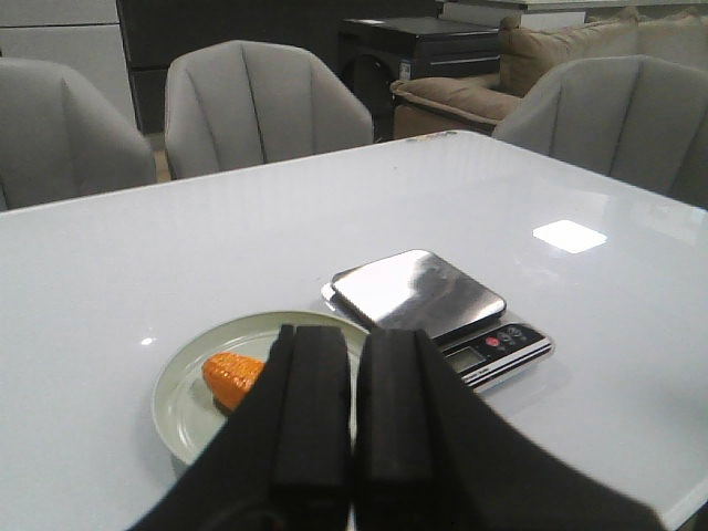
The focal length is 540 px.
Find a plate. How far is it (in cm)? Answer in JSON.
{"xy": [188, 419], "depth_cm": 42.4}
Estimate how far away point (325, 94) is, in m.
1.27
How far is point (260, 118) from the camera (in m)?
1.27
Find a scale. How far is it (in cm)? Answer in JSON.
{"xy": [412, 290], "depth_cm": 54.9}
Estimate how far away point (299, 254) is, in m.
0.69
